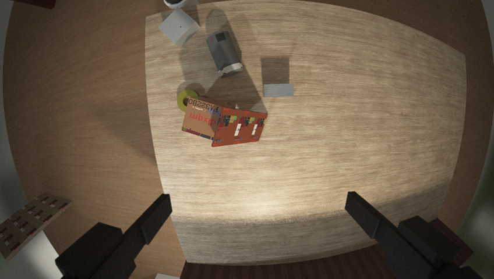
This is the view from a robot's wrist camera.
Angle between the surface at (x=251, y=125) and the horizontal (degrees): 57
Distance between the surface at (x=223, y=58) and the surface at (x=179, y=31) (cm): 15.6
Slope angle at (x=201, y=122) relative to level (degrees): 0
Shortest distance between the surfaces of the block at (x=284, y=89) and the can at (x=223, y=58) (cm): 6.8
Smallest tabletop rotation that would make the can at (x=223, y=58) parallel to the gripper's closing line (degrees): 69
